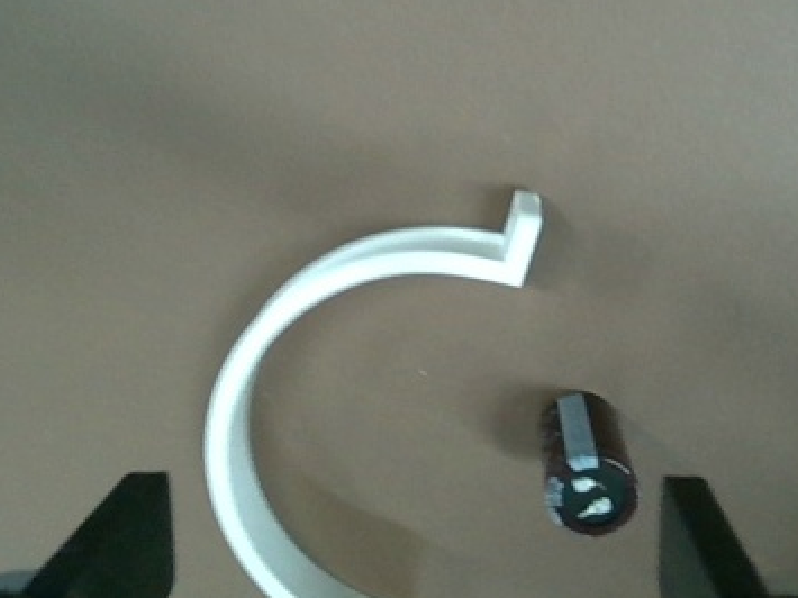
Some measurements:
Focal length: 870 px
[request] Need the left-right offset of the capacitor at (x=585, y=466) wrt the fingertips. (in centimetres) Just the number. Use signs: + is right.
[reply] 4.6
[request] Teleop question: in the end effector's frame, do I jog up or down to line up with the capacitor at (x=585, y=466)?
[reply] down
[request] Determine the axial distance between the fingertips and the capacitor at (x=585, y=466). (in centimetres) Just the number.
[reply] 10.3
